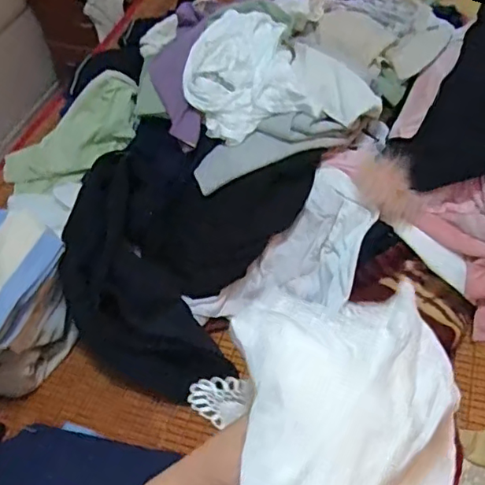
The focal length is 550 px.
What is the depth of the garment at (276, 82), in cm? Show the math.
Opposite edges: (185, 98), (380, 98)
Actual size ~ 37.4 cm
Size in pixels = 380 - 185 = 195 px
Distance = focal length * actual size / size in pixels = 550 * 37.4 / 195 = 105.5 cm
